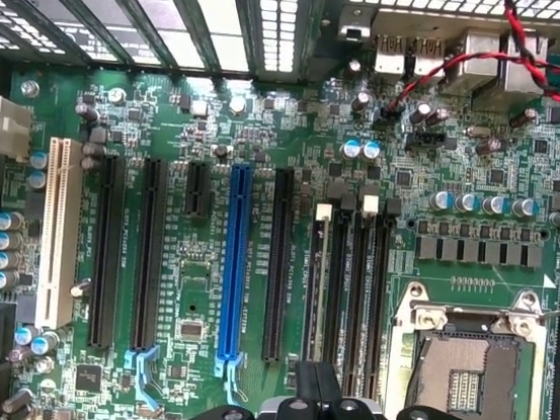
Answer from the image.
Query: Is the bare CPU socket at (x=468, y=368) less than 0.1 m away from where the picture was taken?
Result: nope
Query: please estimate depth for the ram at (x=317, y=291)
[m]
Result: ~0.192 m
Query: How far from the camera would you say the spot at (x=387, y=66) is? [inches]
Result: ~7.1 in
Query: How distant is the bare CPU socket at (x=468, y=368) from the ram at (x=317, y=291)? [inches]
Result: ~3.3 in
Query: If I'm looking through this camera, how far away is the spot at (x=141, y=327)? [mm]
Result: ~183 mm
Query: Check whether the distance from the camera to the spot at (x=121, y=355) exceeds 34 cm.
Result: nope
